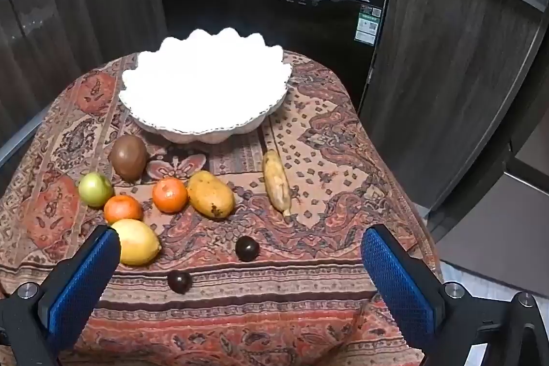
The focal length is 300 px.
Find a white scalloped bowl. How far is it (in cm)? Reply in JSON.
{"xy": [231, 78], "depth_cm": 55.2}
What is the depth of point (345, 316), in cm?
27.2
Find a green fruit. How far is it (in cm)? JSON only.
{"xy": [94, 188], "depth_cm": 36.3}
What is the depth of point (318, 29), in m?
0.610
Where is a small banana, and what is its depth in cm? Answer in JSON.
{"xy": [277, 186], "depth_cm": 37.4}
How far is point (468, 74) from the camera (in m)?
0.472
